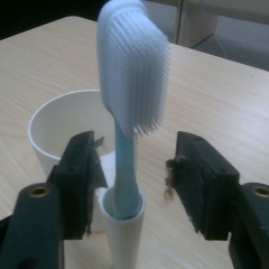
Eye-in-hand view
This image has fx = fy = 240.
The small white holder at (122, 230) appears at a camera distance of 12.5 cm.
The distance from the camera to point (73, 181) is 7.1 cm.
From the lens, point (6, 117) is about 31.1 cm away.
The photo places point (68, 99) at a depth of 18.7 cm.
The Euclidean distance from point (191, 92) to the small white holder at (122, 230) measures 26.8 cm.
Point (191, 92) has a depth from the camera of 35.4 cm.
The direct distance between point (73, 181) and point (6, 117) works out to 28.8 cm.
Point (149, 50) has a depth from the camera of 7.3 cm.
